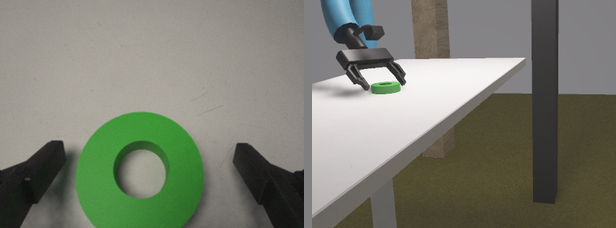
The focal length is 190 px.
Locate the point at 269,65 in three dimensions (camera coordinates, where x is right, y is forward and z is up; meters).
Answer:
(0.113, 0.178, 0.047)

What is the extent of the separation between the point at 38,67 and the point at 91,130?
7.4 cm

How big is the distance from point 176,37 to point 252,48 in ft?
0.255

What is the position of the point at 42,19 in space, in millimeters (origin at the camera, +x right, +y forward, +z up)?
(-106, 185, 93)

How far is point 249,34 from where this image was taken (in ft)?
0.645

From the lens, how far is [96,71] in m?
0.161

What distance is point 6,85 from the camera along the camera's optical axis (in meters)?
0.149

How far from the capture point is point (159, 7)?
8.14 inches

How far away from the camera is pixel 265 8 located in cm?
22.0

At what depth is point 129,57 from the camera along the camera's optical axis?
17.0cm

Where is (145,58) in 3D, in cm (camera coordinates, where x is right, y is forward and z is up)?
(-0.6, 17.1, 5.0)

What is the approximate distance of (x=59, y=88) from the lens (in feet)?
0.495

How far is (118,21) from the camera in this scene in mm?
191

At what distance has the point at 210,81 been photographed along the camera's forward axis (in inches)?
6.46
